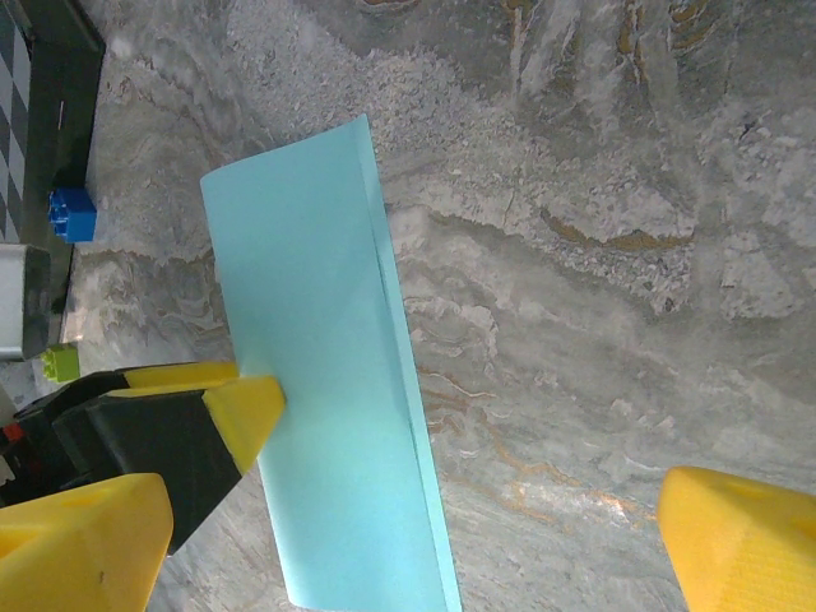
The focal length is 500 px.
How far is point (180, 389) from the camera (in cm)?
18.4
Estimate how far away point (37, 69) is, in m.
0.324
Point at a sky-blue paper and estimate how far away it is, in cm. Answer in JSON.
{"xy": [296, 211], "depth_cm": 21.0}
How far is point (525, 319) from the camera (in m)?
0.151
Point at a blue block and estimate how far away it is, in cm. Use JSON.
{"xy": [72, 211], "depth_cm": 38.4}
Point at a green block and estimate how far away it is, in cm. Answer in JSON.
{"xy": [60, 360], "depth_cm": 47.1}
